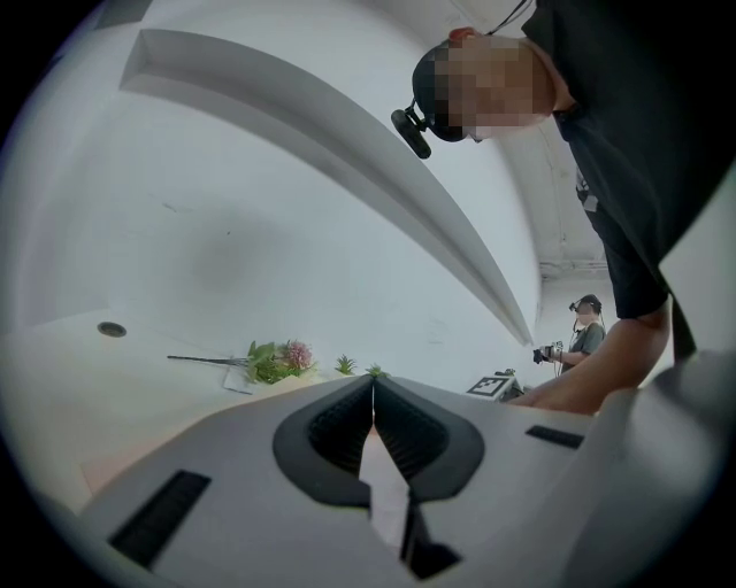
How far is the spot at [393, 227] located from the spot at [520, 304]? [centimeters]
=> 163.7 cm
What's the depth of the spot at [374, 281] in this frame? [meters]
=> 0.574 m
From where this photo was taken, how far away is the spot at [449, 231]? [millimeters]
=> 787 mm
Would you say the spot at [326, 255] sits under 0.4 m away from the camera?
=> no
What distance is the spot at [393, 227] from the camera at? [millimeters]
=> 609 mm
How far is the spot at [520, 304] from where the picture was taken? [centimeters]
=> 139.2 cm
